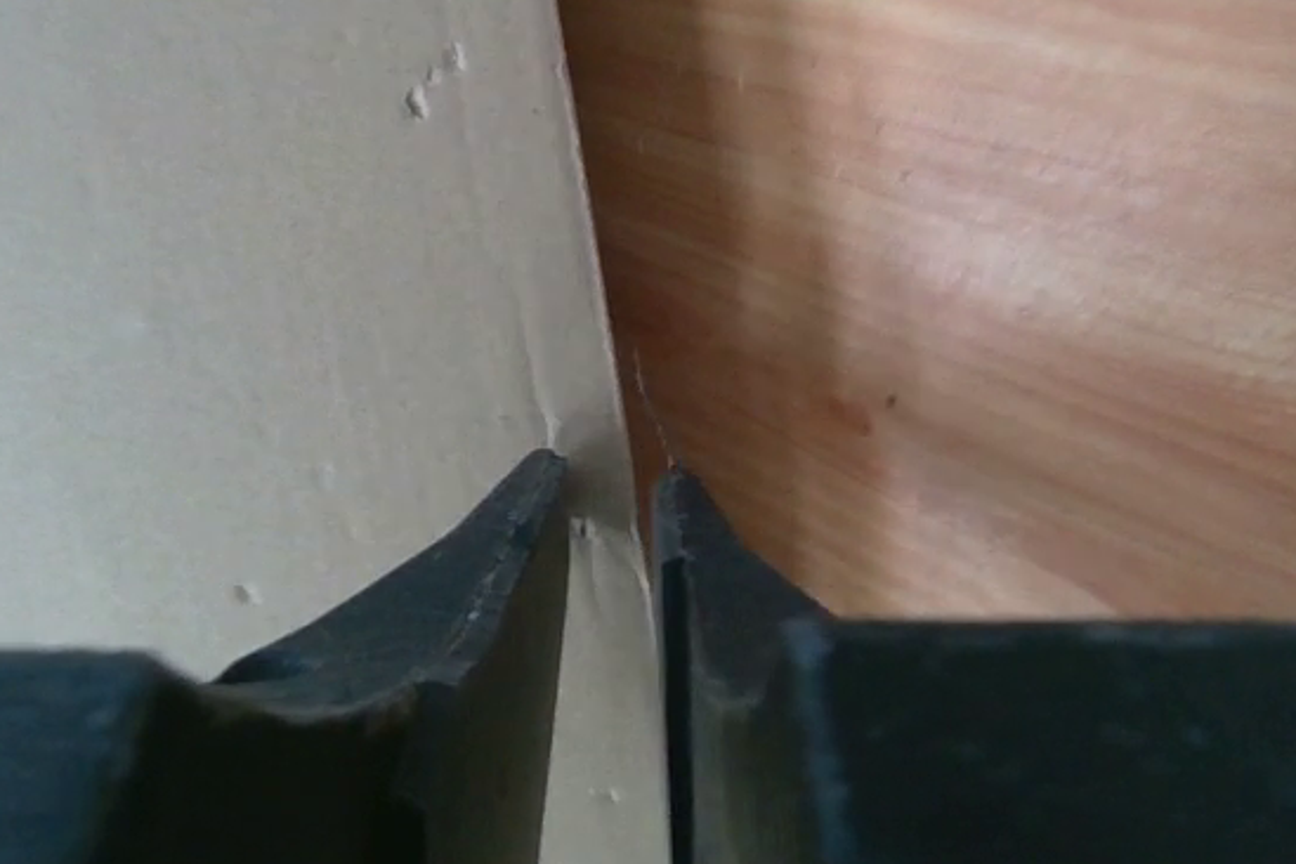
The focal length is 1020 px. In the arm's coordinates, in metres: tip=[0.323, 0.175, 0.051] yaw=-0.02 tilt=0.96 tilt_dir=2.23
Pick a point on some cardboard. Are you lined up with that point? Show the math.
Cardboard: at (133, 303)
Spot straight below the gripper: (769, 425)
Offset right in the picture ≈ -0.056 m
Offset up in the picture ≈ 0.026 m
Picture right, in the arm's axes = (cos(yaw), sin(yaw)) = (cos(-0.02), sin(-0.02)) = (1.000, -0.020)
Picture up, in the arm's axes = (-sin(yaw), cos(yaw)) = (0.020, 1.000)
Move = offset right × picture right + offset up × picture up = -0.056 × (1.000, -0.020) + 0.026 × (0.020, 1.000) = (-0.055, 0.027) m
Goal = tip + move = (0.323, 0.175) + (-0.055, 0.027) = (0.268, 0.202) m
Length of the move = √((-0.055)² + 0.027²) = 0.061 m
Lined up (within 0.02 m)? 0.061 ≥ 0.02, so no
